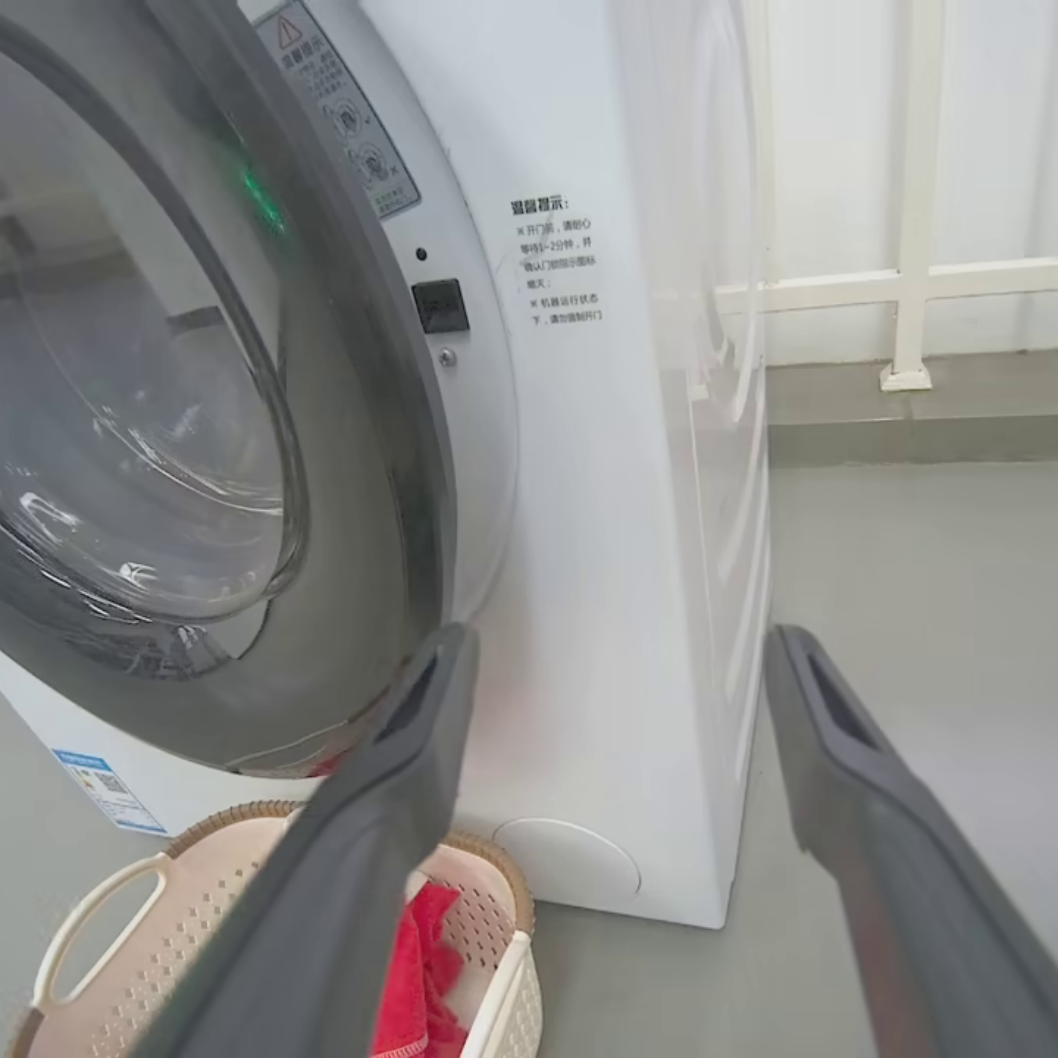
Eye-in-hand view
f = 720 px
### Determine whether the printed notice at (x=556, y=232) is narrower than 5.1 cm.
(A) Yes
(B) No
A

